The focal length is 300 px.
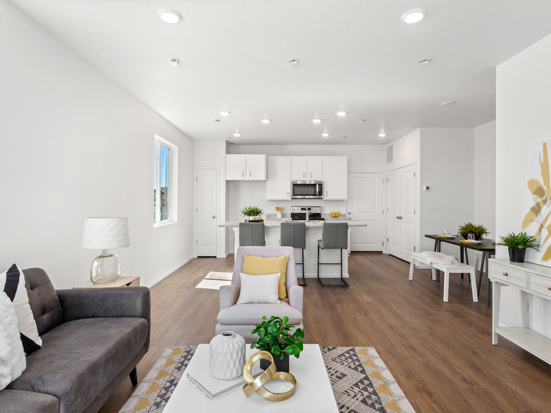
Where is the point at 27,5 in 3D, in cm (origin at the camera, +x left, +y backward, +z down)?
(176, -213, -143)

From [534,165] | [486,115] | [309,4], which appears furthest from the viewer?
[486,115]

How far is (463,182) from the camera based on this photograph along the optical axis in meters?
5.57

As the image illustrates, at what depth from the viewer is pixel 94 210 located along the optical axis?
3.10m

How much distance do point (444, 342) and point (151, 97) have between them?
4366mm

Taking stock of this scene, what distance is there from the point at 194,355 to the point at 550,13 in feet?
11.2

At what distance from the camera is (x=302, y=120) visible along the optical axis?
5182 mm

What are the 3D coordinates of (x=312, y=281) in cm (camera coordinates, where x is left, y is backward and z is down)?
(-61, -483, 121)

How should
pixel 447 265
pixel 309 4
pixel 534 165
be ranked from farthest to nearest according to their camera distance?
pixel 447 265 > pixel 534 165 > pixel 309 4

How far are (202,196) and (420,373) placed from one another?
5.46 metres

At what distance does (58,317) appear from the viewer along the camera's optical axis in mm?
2038

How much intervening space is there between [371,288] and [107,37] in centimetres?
433

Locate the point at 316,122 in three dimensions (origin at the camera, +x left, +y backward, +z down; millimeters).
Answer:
(-716, -5279, -1485)

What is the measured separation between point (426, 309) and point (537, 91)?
2495 millimetres

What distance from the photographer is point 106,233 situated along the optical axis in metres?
2.47

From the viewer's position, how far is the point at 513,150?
2835mm

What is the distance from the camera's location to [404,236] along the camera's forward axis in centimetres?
629

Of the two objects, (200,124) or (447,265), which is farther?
(200,124)

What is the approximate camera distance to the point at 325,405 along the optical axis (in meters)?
1.31

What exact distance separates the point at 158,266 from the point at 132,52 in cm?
315

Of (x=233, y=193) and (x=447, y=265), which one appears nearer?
(x=447, y=265)

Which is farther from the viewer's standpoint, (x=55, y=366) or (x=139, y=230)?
(x=139, y=230)

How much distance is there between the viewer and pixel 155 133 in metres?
4.67
